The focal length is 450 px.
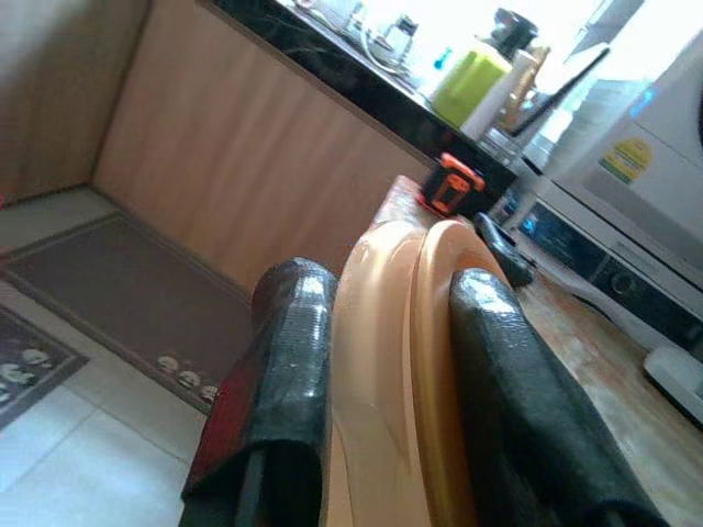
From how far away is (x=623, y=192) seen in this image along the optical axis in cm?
85.9

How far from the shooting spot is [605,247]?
904 mm

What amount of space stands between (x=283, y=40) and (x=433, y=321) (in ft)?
3.539

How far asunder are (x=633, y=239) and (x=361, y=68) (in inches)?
26.39

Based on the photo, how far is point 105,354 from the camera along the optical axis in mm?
952

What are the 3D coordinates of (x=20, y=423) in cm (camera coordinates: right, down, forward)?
(-59.7, 27.6, 78.1)

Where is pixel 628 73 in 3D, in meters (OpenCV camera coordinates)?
(0.529, -0.379, 0.862)

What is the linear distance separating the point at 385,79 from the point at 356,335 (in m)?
0.985

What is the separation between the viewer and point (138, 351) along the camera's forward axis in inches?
39.49

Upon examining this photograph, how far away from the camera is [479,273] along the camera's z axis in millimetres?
95

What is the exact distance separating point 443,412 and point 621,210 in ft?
3.136

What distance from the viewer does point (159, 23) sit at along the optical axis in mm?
1043

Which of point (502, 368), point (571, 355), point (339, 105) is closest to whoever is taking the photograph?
point (502, 368)

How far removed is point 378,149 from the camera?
3.527 ft

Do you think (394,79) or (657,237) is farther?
(394,79)

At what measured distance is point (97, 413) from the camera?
0.857 meters

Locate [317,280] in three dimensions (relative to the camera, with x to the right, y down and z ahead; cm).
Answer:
(-0.8, 0.3, 9.0)

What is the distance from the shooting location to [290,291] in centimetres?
8.4

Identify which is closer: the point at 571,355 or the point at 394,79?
the point at 571,355

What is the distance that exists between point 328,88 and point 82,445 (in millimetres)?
890

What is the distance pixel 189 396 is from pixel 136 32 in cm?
88.1

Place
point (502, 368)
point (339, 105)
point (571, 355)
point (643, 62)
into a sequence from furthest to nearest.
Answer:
point (339, 105) → point (643, 62) → point (571, 355) → point (502, 368)
